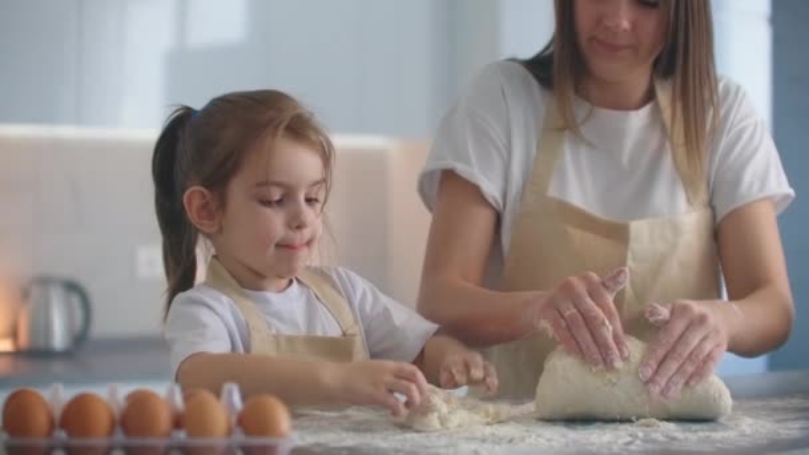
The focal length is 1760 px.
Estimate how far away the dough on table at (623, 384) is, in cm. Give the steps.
Edges: (535, 388), (729, 389)
Real size ~ 23.2 cm
Size in pixels = sqrt((729 - 535)**2 + (389 - 388)**2) = 194 px
Distance from the camera = focal length * real size / size in pixels = 1760 * 23.2 / 194 = 210.5 cm
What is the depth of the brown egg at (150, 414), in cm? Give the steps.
Edges: (121, 415), (172, 415)
Real size ~ 4.4 cm
Size in pixels = 172 - 121 = 51 px
Distance from the camera = focal length * real size / size in pixels = 1760 * 4.4 / 51 = 151.8 cm
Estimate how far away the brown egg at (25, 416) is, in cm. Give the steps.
Edges: (1, 416), (53, 416)
Real size ~ 4.5 cm
Size in pixels = 53 - 1 = 52 px
Distance from the camera = focal length * real size / size in pixels = 1760 * 4.5 / 52 = 152.3 cm
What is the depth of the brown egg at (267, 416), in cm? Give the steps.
Edges: (237, 417), (291, 417)
Real size ~ 4.7 cm
Size in pixels = 291 - 237 = 54 px
Distance from the camera = focal length * real size / size in pixels = 1760 * 4.7 / 54 = 153.2 cm
